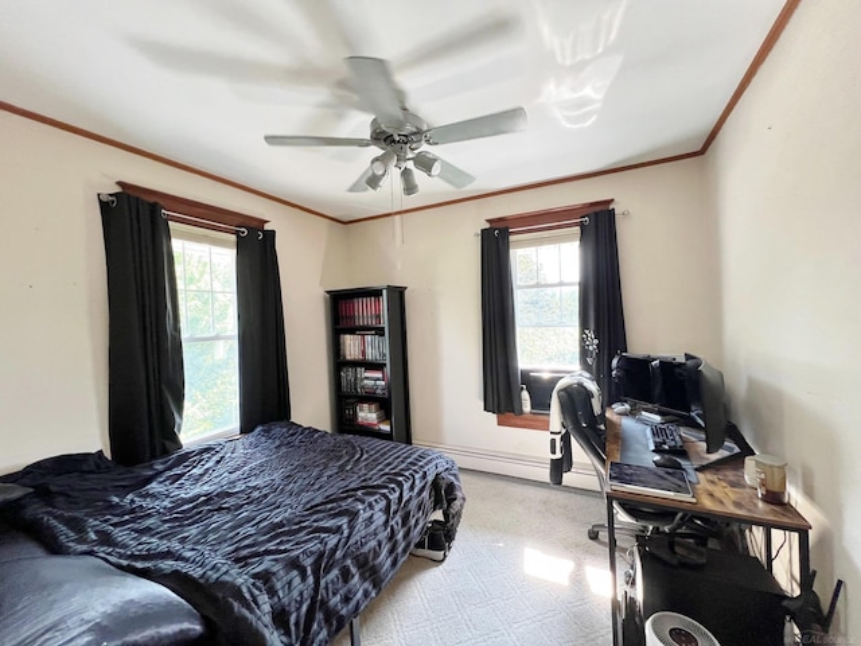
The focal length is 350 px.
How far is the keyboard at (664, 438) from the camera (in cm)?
185.2
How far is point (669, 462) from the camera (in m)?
1.593
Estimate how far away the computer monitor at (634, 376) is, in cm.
237.9
